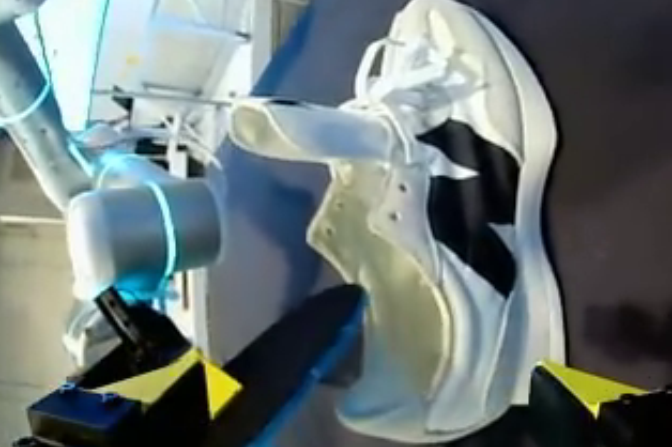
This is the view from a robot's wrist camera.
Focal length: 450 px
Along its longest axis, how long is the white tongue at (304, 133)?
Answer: 8.9 cm.
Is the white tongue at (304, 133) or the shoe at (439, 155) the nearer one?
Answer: The white tongue.
